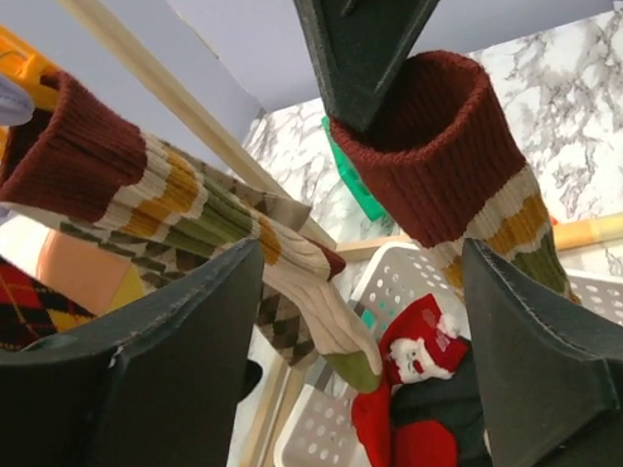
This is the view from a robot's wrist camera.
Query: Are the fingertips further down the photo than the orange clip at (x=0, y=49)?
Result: yes
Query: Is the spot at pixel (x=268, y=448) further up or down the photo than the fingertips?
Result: down
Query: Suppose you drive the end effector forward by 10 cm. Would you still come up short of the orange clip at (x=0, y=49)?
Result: no
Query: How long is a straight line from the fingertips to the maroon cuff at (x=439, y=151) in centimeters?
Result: 3.8 cm
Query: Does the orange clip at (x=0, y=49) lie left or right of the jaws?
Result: left
